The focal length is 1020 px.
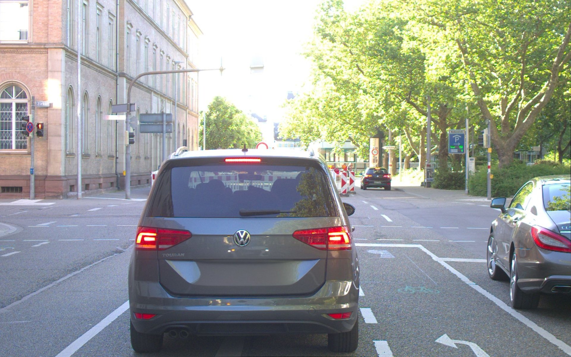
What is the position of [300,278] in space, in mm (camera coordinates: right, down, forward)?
(123, 741, 7315)

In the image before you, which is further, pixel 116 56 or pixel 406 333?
pixel 116 56

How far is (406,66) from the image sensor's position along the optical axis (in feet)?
202

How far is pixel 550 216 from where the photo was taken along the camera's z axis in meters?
10.2

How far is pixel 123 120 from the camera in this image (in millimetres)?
51514

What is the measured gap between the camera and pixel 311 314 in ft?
23.6

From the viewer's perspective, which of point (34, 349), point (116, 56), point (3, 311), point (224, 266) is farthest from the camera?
point (116, 56)

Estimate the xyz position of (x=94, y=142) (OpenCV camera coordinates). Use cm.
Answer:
(-842, -141, 4531)

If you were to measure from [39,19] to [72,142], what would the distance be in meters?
4.94

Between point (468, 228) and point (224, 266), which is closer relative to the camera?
point (224, 266)

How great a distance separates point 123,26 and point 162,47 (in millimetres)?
11387

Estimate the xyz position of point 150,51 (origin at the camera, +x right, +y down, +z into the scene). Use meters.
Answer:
(-7.66, -7.04, 58.38)

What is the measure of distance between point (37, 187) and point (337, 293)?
34.1m

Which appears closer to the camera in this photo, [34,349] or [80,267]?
[34,349]

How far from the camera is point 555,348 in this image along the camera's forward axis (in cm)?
850

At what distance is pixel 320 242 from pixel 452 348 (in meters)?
1.80

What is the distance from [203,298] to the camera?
725cm

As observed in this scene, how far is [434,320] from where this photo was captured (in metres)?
9.99

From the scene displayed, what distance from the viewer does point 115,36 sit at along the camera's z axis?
49.3 meters

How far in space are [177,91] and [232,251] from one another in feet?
212

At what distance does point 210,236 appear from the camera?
23.9 feet

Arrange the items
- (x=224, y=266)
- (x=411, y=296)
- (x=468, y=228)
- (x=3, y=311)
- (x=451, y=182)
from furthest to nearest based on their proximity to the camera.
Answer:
(x=451, y=182)
(x=468, y=228)
(x=411, y=296)
(x=3, y=311)
(x=224, y=266)

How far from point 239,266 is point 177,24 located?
214 feet
